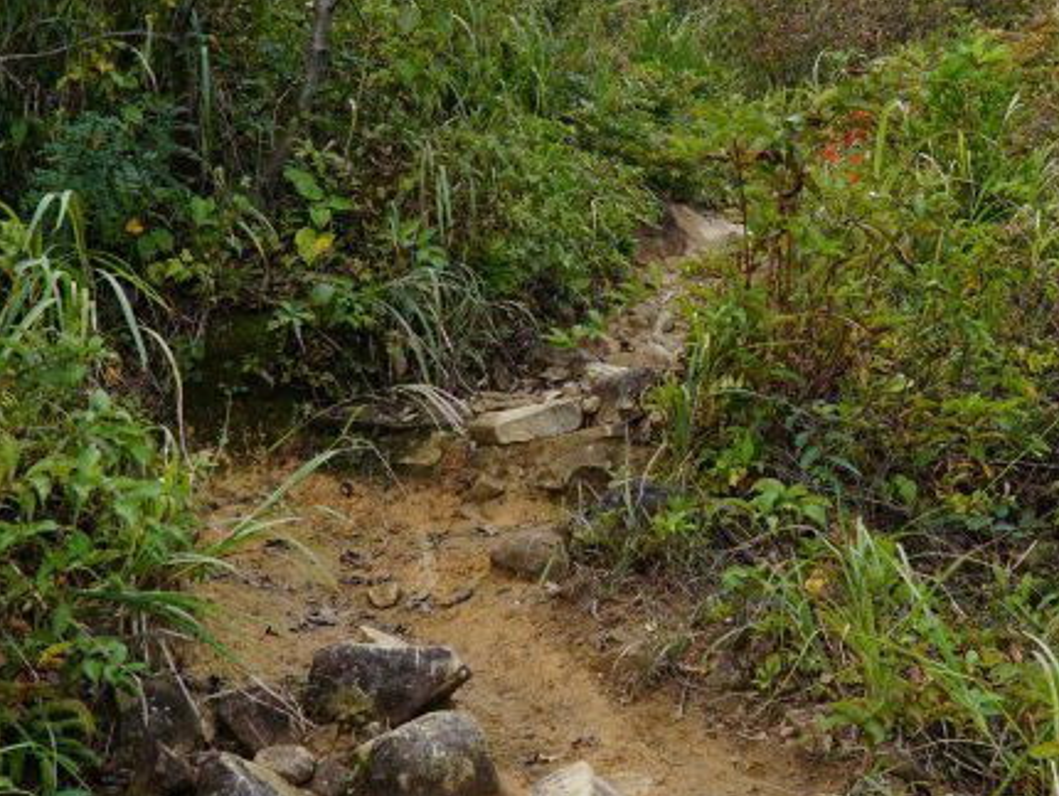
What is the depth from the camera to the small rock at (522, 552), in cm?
412.5
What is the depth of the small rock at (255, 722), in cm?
325.4
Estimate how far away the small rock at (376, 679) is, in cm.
342.6
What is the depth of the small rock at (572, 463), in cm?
444.1
